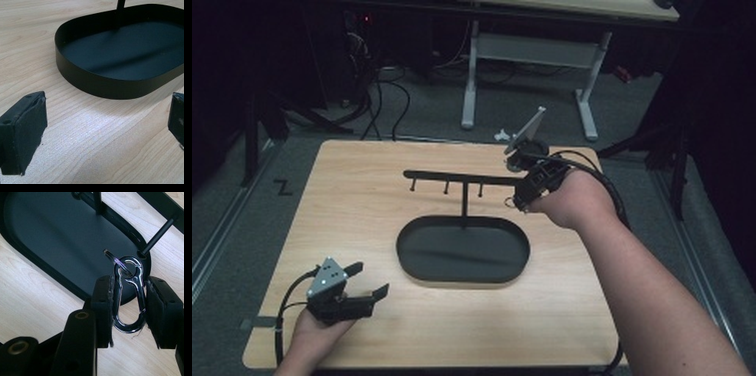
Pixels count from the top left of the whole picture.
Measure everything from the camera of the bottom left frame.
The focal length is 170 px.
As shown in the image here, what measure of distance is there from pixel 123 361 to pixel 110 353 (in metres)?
0.033

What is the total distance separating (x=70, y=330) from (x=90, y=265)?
10.18 inches

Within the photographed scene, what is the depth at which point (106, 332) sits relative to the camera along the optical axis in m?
0.080

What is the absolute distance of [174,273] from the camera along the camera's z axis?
1.008ft

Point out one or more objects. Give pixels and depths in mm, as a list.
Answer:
- silver carabiner (128, 296): 314 mm
- tray (31, 215): 323 mm

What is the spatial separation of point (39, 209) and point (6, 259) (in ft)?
0.366

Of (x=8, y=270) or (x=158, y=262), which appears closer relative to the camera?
(x=158, y=262)

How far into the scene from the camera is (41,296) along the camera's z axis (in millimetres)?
331

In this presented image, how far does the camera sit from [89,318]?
0.073 meters

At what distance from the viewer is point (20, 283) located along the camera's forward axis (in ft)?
1.090

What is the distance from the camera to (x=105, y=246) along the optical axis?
0.313 meters

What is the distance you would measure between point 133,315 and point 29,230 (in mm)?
252

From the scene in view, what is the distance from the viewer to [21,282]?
33.2 centimetres

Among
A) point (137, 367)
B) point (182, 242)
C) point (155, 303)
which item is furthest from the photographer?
point (137, 367)

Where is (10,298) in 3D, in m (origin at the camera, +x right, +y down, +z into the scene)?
(-0.151, 0.028, 0.336)

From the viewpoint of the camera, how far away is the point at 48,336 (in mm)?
335

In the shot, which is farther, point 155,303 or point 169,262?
point 169,262

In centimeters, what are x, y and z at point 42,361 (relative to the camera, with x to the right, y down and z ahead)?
(-1.8, 2.8, 6.4)
